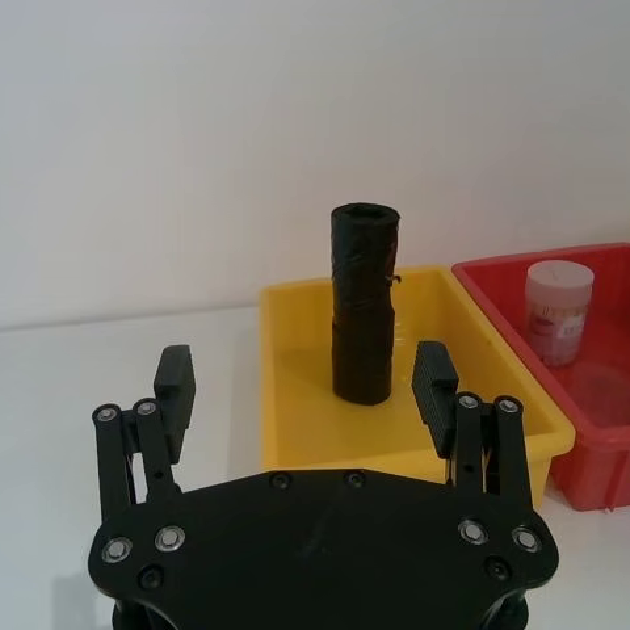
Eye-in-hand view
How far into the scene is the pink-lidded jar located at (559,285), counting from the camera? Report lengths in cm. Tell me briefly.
Close to 39.9 centimetres.
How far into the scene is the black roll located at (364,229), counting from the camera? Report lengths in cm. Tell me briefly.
Close to 34.7 centimetres.
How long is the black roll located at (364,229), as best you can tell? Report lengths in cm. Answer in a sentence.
It comes to about 16.0 centimetres.
